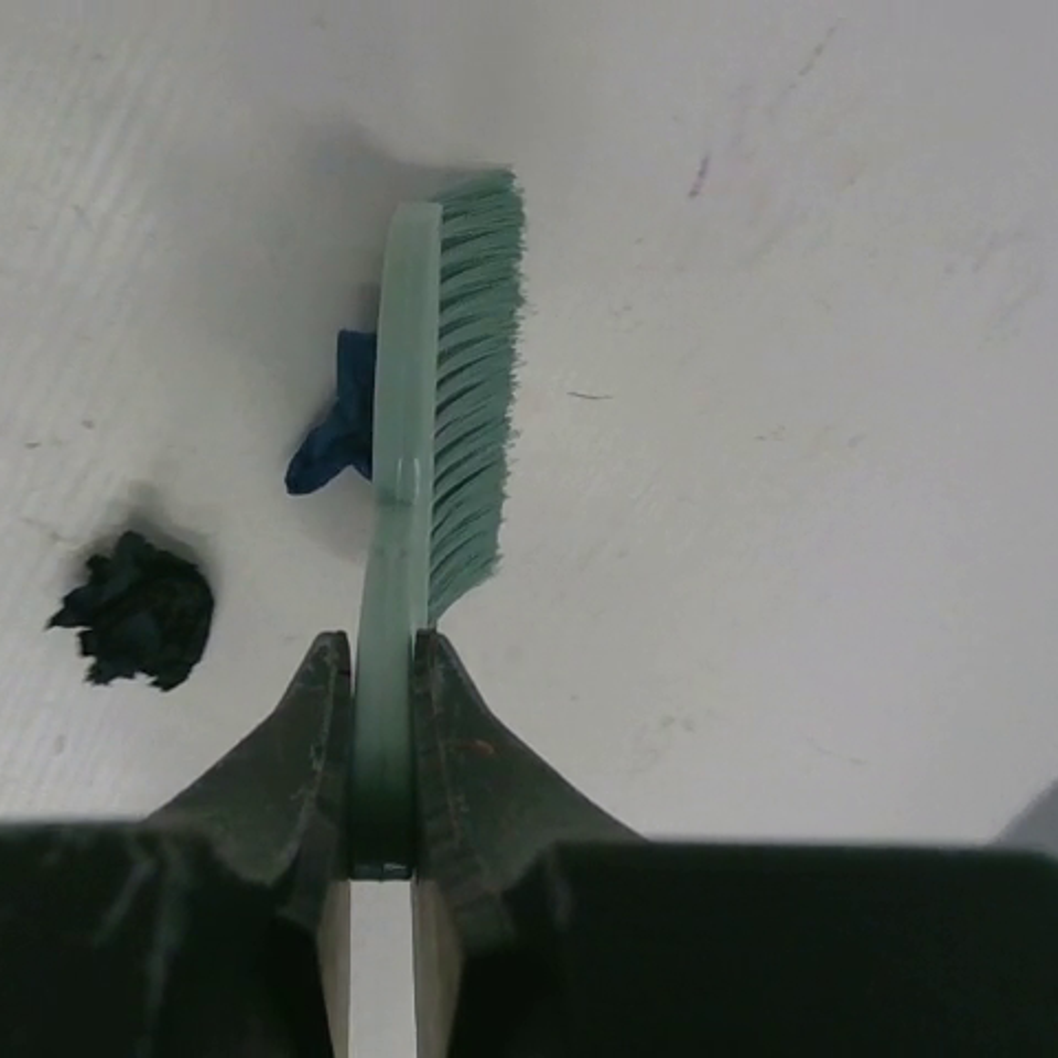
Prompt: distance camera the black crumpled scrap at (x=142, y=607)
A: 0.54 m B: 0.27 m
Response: B

